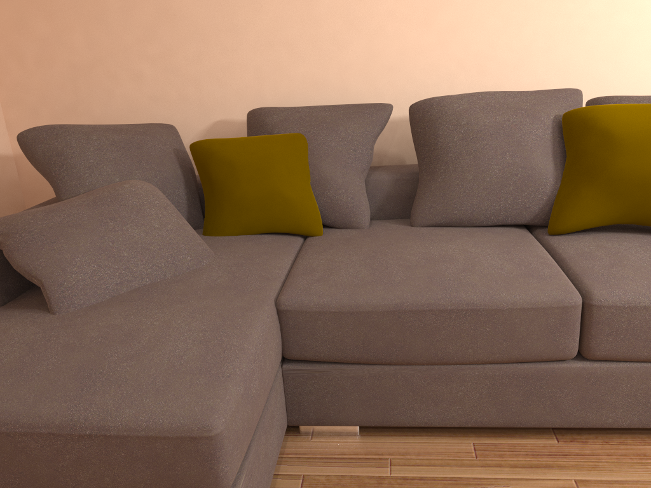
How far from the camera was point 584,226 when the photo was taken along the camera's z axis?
2239 millimetres

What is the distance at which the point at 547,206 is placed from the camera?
238 centimetres

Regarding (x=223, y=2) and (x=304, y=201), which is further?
(x=223, y=2)

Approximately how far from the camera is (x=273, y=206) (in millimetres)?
2507

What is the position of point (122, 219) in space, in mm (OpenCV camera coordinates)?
(-741, -89, 2057)

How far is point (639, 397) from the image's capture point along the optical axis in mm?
1852

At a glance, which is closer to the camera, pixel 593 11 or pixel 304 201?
pixel 304 201

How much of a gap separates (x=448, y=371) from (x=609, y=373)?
20.3 inches

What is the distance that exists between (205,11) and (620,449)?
9.02 feet

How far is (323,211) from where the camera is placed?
2.62 m

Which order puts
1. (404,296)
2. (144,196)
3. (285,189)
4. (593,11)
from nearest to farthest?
(404,296)
(144,196)
(285,189)
(593,11)

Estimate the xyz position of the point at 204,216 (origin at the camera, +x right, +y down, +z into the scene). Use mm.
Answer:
(-618, -138, 2876)

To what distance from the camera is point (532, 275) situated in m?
1.91

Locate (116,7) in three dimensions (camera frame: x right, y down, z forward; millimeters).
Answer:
(-1130, -1277, 3041)

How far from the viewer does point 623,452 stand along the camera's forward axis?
1.86 metres

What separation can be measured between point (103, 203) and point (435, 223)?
1374 mm

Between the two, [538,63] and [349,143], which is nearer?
[349,143]

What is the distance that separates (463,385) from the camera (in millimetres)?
1909

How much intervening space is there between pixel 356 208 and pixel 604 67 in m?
1.51

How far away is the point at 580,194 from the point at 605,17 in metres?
1.15

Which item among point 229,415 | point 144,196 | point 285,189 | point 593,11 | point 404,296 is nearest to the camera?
point 229,415

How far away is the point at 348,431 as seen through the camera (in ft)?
6.74

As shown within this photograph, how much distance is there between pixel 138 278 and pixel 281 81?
1.54m
